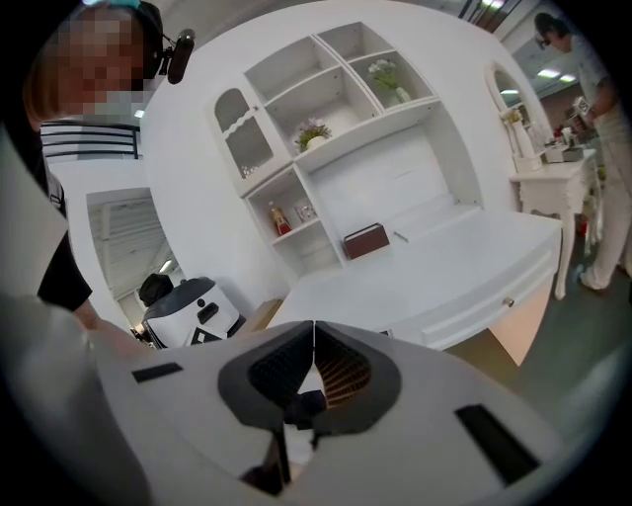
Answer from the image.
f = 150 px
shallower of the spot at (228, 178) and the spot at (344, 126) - The spot at (344, 126)
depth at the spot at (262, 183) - 23.6 inches
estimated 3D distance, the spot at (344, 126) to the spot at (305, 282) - 33.5 inches
